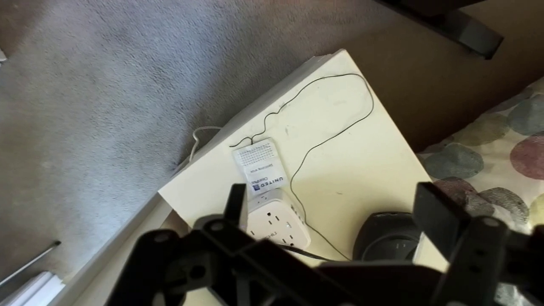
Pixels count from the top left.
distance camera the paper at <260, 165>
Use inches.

18.7 in

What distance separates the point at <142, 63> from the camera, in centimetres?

109.1 cm

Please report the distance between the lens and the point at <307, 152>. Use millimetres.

471 mm

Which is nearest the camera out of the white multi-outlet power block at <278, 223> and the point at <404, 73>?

the white multi-outlet power block at <278, 223>

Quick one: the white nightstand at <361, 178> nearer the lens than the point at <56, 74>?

yes

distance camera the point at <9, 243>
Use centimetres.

132.5 cm

